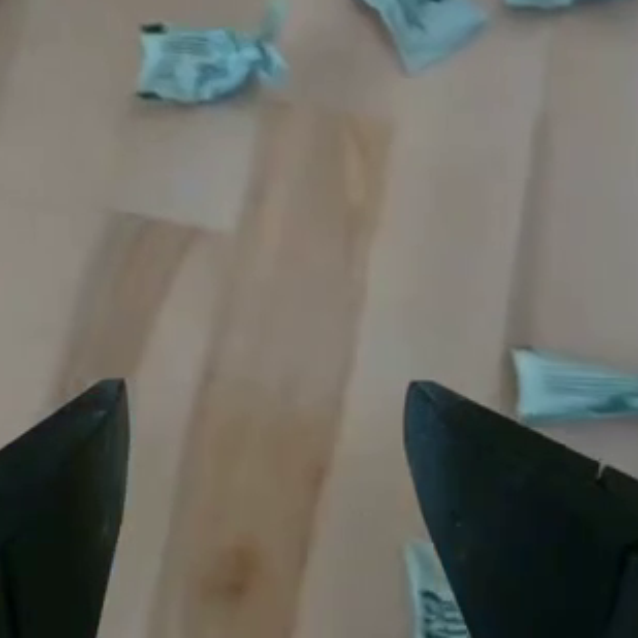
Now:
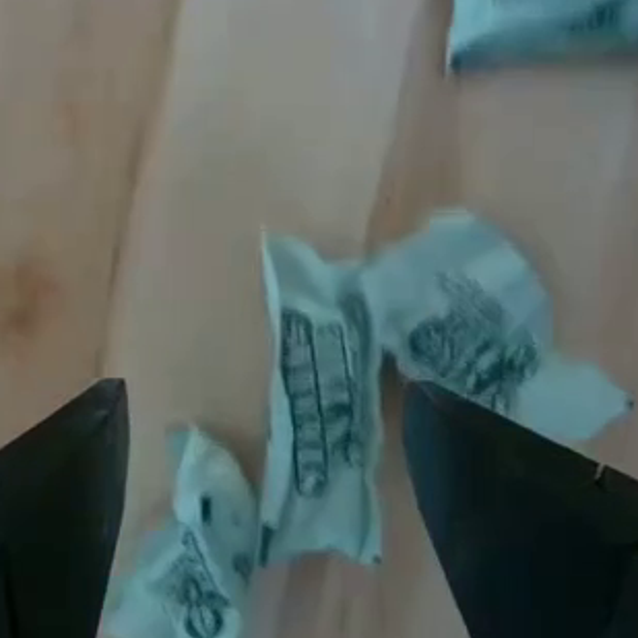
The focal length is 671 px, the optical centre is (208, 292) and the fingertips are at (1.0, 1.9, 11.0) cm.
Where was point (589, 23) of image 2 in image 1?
[609, 409]
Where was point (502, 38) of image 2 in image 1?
[553, 414]
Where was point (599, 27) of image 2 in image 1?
[616, 411]
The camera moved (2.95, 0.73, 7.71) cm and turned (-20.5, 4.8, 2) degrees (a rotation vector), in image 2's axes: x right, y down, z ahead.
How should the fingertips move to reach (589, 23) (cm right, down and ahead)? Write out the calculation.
In image 1: (609, 409)
Lens distortion: small
Corrected for the turn = (609, 409) rotated by (20.5, -4.8, -2) degrees = (537, 154)
Disparity in y = 154 − 23 = 131 px
Pixels from centre = 154 − 292 = -138 px
Depth = (focal length × move down − pixels from centre × move ahead) / disparity = (671 × 0.73 − (-138) × 7.71) / 131 = (489.83 − (-1063.98)) / 131 = 1553.81 / 131 = 11.9 cm
Right of the camera = (x − centre x) × depth / focal length = (589 − 208) × 11.9 / 671 = 6.8 cm
Down from the camera = (y − centre y) × depth / focal length = (23 − 292) × 11.9 / 671 = -4.8 cm
Offset = (right, down, depth) − fingertips = (6.8, -4.8, 11.9) − (1.0, 1.9, 11.0) = (5.8, -6.7, 0.9) cm
Between the fingers? no
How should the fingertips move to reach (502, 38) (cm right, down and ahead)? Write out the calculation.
In image 1: (553, 414)
Lens distortion: small
Corrected for the turn = (553, 414) rotated by (20.5, -4.8, -2) degrees = (485, 160)
Disparity in y = 160 − 38 = 122 px
Pixels from centre = 160 − 292 = -132 px
Depth = (focal length × move down − pixels from centre × move ahead) / disparity = (671 × 0.73 − (-132) × 7.71) / 122 = (489.83 − (-1017.72)) / 122 = 1507.55 / 122 = 12.4 cm
Right of the camera = (x − centre x) × depth / focal length = (502 − 208) × 12.4 / 671 = 5.4 cm
Down from the camera = (y − centre y) × depth / focal length = (38 − 292) × 12.4 / 671 = -4.7 cm
Offset = (right, down, depth) − fingertips = (5.4, -4.7, 12.4) − (1.0, 1.9, 11.0) = (4.4, -6.6, 1.4) cm
Between the fingers? no
